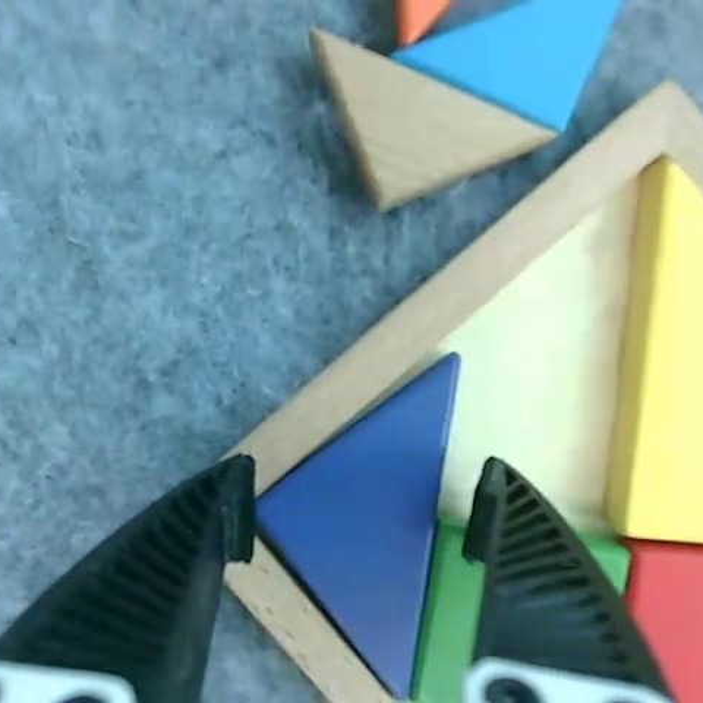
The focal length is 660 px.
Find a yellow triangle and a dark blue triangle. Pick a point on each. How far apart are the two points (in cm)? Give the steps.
Yellow triangle: at (694, 366), depth ≈ 11.9 cm
Dark blue triangle: at (381, 484), depth ≈ 12.1 cm
Difference across the image ≈ 6.0 cm
Depth difference = 12.1 - 11.9 = 0.2 cm
Straight-line distance = sqrt(difference across the image^2 + depth difference^2) = sqrt(6.0^2 + 0.2^2) = 6.0 cm
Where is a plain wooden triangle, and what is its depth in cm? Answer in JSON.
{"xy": [418, 125], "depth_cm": 11.7}
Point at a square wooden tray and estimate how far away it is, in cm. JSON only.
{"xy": [463, 293], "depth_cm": 12.0}
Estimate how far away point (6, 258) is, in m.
0.129
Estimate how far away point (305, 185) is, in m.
0.128
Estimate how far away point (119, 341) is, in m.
0.130
